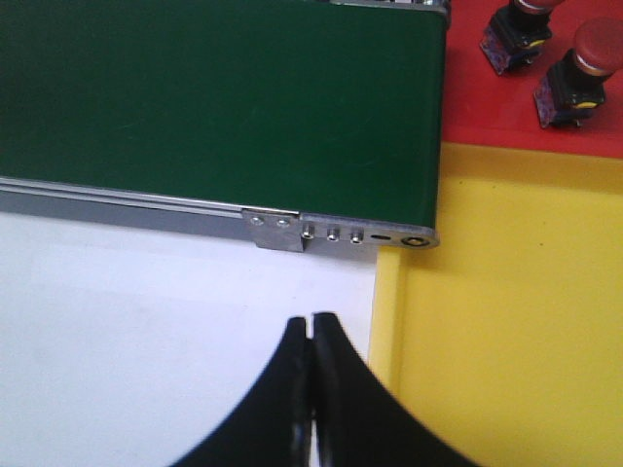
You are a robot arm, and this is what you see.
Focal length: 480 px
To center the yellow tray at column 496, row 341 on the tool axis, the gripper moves 11.6 cm to the right and 10.8 cm down.
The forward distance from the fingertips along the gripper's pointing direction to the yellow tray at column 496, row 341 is 16.5 cm.
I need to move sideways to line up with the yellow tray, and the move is 11.6 cm to the right.
